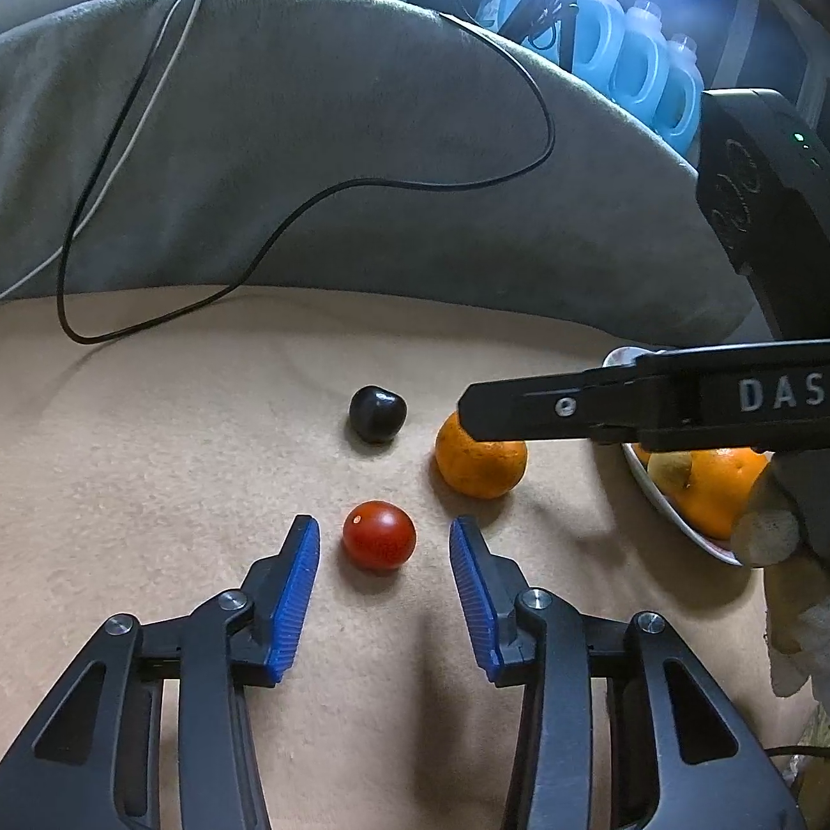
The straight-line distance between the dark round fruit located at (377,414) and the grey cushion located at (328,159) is 0.14 m.
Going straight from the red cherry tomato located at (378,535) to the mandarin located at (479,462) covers 0.05 m.
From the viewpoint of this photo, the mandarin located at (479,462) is 0.15 m away.
